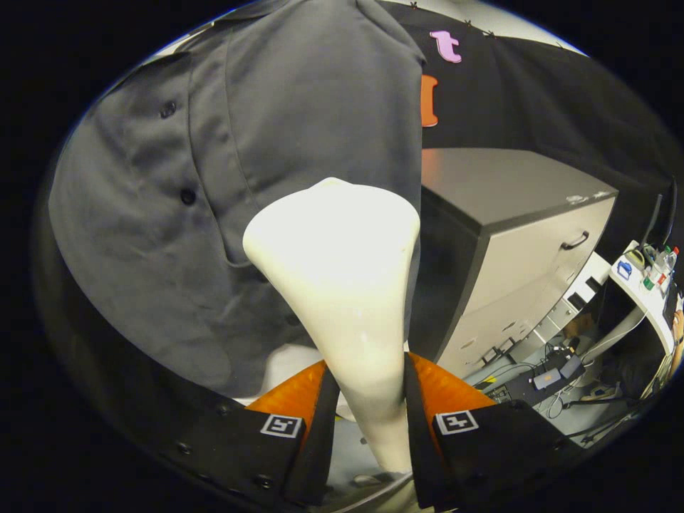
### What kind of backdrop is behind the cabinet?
A black cloth curtain

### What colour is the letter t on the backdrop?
Pinkish purple

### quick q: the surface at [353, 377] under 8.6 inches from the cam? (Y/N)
Y

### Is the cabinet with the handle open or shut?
The cabinet is shut.

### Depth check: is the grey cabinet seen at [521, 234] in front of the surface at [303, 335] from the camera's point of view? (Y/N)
Y

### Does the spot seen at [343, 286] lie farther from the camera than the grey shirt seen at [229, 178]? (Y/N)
N

